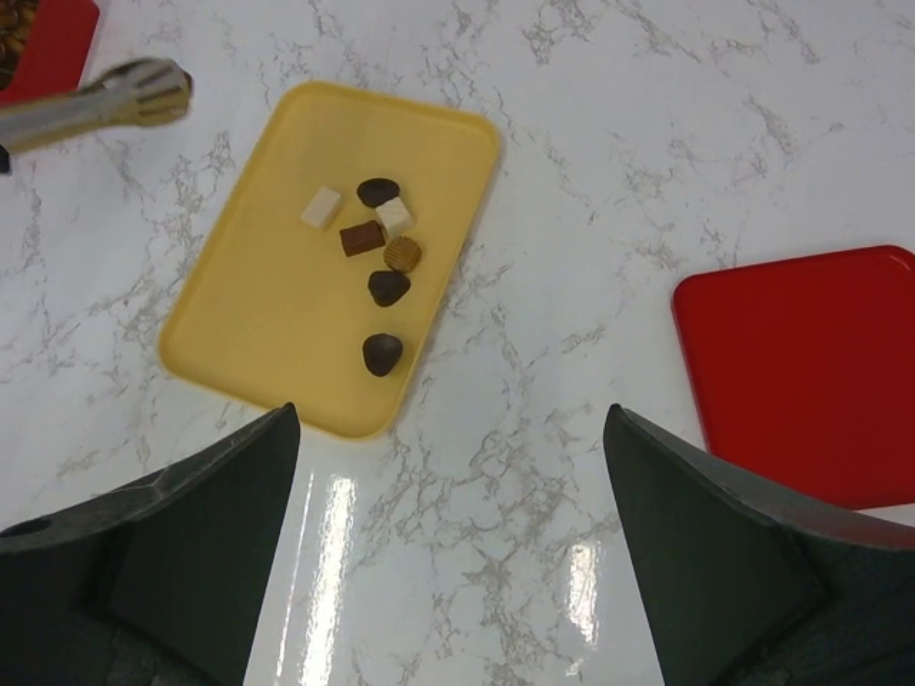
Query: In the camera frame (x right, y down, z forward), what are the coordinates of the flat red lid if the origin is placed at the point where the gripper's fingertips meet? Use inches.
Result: (10.0, 0.0, 10.0)
